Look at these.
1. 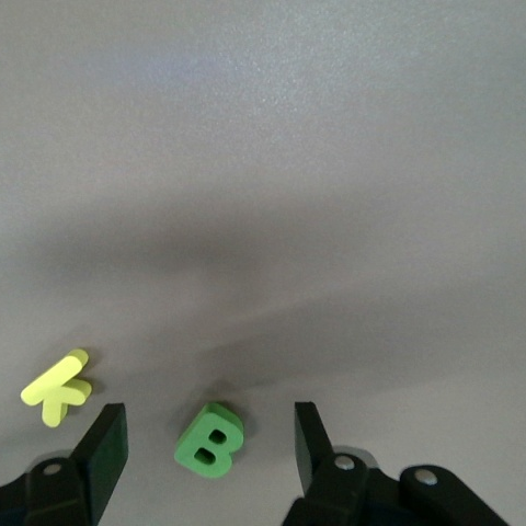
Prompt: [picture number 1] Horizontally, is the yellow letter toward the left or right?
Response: Left

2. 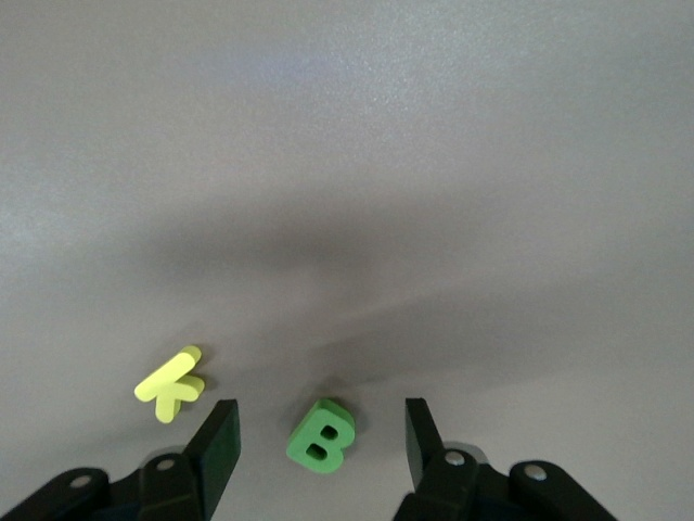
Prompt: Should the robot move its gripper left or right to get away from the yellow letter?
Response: Right

